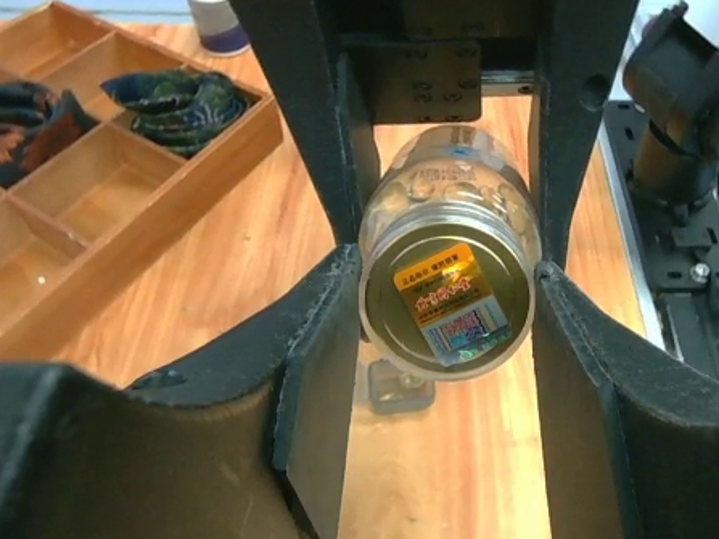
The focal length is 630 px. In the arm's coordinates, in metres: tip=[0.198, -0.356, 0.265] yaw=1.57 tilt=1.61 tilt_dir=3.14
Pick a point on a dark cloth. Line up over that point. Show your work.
Dark cloth: at (4, 129)
Going straight down, the gripper lands at: (449, 268)
Offset right in the picture ≈ -0.314 m
Offset up in the picture ≈ 0.227 m
Picture right, in the arm's axes = (cos(yaw), sin(yaw)) = (cos(1.57), sin(1.57)) = (0.001, 1.000)
Picture up, in the arm's axes = (-sin(yaw), cos(yaw)) = (-1.000, 0.001)
Move = offset right * picture right + offset up * picture up = -0.314 * (0.001, 1.000) + 0.227 * (-1.000, 0.001) = (-0.227, -0.314) m
Goal = tip + move = (0.198, -0.356) + (-0.227, -0.314) = (-0.029, -0.670) m
Length of the move = sqrt((-0.227)^2 + (-0.314)^2) = 0.387 m
Lined up before the move (within 0.02 m)? 0.387 >= 0.02, so no
